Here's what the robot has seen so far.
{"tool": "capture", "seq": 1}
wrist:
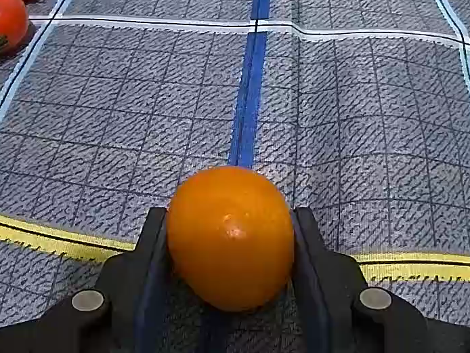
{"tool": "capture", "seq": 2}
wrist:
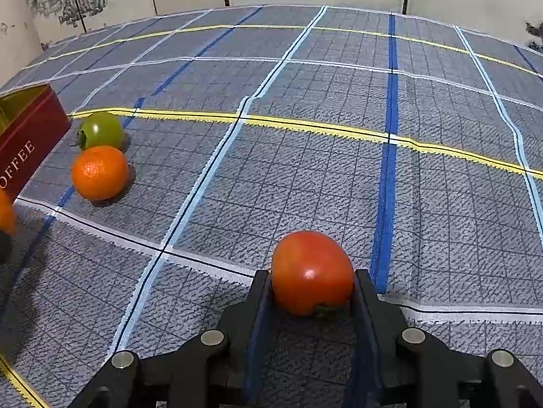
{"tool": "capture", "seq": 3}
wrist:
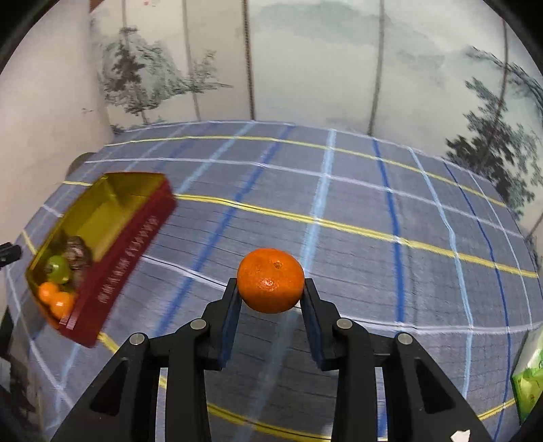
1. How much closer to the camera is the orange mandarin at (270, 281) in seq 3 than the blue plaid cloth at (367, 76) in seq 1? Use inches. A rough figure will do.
3 inches.
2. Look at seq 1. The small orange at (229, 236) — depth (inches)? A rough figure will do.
4 inches.
